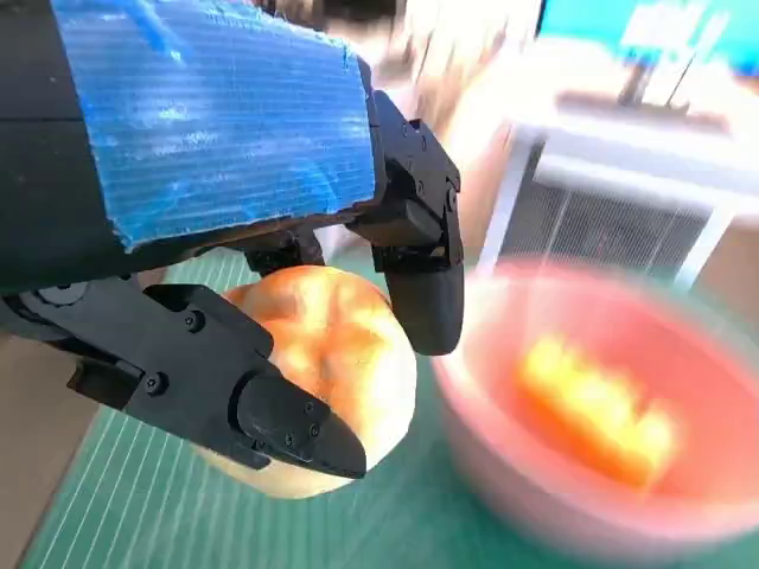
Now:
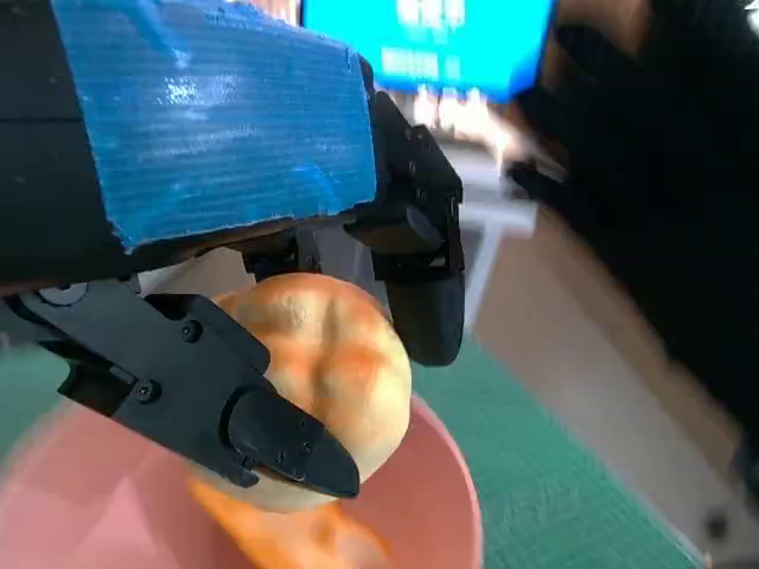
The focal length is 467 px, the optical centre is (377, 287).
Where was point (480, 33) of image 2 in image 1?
out of view
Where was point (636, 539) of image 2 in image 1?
out of view
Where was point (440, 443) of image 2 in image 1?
[725, 379]
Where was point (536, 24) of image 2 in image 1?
out of view
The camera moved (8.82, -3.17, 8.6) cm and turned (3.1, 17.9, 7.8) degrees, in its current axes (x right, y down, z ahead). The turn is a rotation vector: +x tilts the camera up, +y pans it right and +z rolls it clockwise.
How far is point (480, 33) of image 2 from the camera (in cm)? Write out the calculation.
Match in image 1: out of view, so can't triangulate
Estimated depth ≈ 101.9 cm
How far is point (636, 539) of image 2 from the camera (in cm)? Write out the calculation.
Match in image 1: out of view, so can't triangulate
Estimated depth ≈ 31.1 cm
